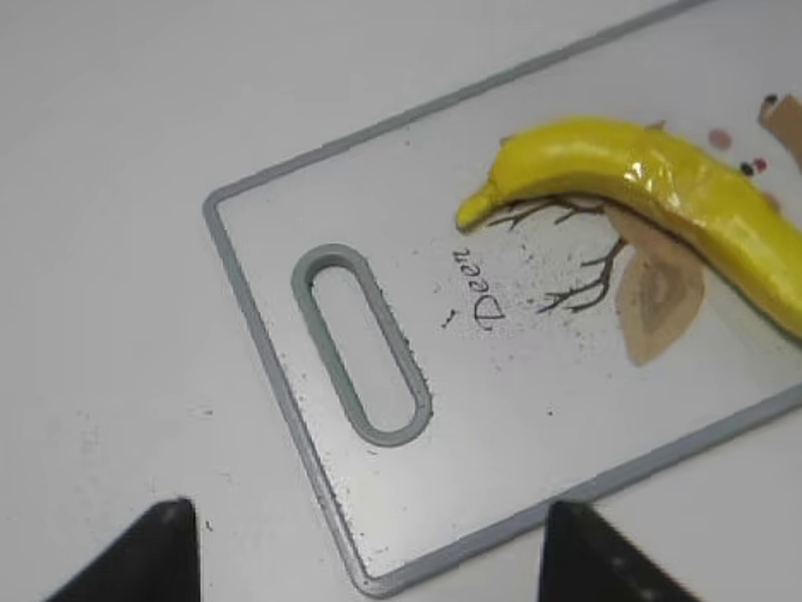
Is a small leftward camera yaw a good way to centre the banana?
[a] no
[b] yes
=> [a]
From the viewpoint of someone looking out from the camera, is the banana on their right or left?
[a] right
[b] left
=> [a]
